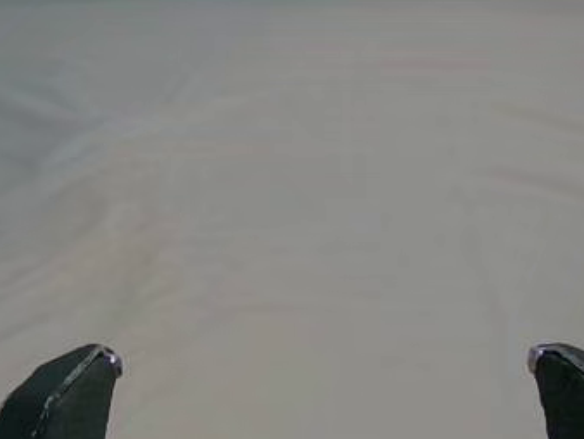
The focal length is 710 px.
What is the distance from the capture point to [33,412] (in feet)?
0.27

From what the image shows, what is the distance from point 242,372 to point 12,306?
19.3cm

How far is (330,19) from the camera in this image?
883 mm

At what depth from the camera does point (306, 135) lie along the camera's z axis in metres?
0.70

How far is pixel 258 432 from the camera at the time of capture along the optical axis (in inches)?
17.49

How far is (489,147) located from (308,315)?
0.941 ft

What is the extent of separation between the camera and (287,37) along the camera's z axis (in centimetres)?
85.3

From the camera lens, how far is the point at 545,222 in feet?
2.00

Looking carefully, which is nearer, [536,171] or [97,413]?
[97,413]

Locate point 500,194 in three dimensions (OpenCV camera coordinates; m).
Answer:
(0.184, -0.021, 0.636)

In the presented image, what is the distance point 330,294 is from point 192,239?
12.7cm

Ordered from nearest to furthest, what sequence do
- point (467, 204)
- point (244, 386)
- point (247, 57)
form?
point (244, 386), point (467, 204), point (247, 57)

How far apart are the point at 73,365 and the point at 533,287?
503 millimetres

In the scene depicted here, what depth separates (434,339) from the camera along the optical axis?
19.89 inches

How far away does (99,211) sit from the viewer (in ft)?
2.02

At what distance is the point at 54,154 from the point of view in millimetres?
686

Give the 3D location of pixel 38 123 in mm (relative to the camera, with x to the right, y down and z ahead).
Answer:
(-260, -97, 734)

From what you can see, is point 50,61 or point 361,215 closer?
point 361,215

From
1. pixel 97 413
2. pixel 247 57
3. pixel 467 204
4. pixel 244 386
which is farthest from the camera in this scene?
pixel 247 57

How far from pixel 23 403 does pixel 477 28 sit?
34.53 inches

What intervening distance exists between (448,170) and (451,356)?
22.0cm

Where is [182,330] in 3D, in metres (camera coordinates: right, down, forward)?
(-0.080, 0.081, 0.510)

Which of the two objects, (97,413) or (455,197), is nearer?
(97,413)
